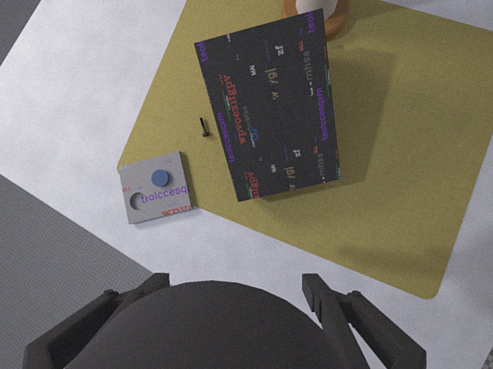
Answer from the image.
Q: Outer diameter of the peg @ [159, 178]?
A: Approx. 2.3 cm
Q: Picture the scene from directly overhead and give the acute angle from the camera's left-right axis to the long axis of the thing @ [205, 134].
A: Approx. 73 degrees
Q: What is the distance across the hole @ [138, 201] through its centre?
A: Approx. 2.5 cm
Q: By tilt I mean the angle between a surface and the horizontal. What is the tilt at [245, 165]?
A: Approx. 27 degrees
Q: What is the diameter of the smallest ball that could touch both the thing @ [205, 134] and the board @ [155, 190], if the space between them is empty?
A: Approx. 3.7 cm
